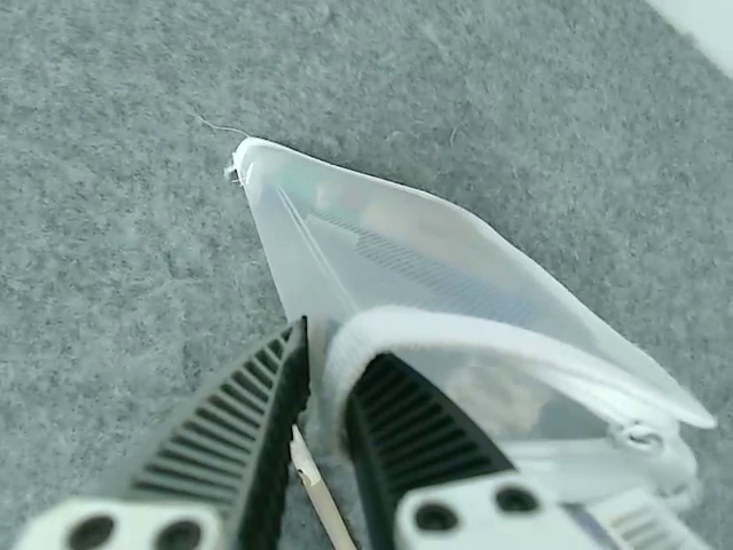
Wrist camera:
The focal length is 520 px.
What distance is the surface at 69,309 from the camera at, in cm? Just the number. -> 27
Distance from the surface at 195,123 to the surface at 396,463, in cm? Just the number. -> 26
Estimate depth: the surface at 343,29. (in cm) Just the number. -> 34
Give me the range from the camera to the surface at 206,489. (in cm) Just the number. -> 8
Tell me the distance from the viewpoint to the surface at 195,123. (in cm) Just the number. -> 30
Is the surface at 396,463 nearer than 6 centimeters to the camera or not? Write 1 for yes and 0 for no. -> 0
